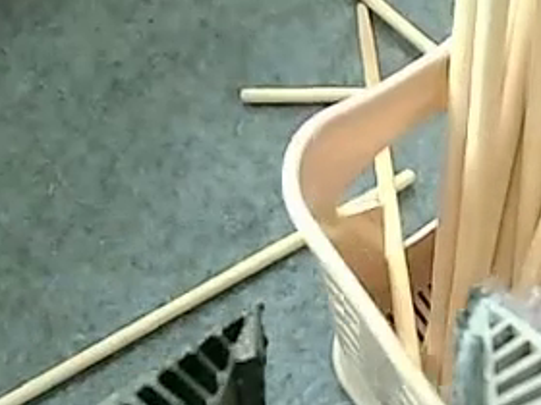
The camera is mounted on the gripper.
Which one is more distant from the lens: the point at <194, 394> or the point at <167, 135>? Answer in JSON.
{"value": "point at <167, 135>"}
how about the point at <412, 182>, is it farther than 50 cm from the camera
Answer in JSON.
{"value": false}
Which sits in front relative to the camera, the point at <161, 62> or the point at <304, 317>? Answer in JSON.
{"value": "point at <304, 317>"}
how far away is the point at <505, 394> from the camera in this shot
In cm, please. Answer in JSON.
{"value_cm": 10.6}
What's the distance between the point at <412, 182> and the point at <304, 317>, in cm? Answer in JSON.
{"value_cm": 6.6}
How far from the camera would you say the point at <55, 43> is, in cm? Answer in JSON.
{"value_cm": 36.9}
